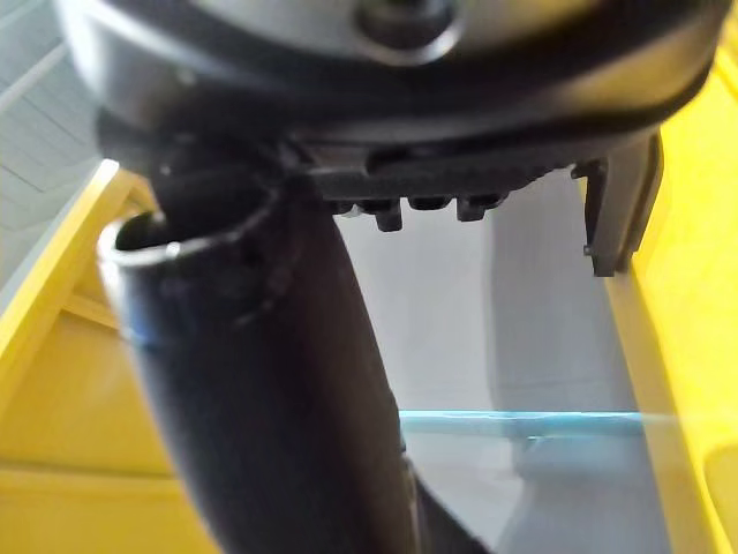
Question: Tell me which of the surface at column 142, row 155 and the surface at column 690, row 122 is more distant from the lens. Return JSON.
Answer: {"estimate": "surface at column 690, row 122"}

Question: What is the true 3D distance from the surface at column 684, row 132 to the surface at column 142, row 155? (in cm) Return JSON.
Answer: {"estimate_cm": 14.1}

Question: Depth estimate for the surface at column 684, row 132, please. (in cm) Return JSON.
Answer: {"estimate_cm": 10.5}

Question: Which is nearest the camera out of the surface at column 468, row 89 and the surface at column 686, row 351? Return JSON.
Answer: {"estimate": "surface at column 468, row 89"}

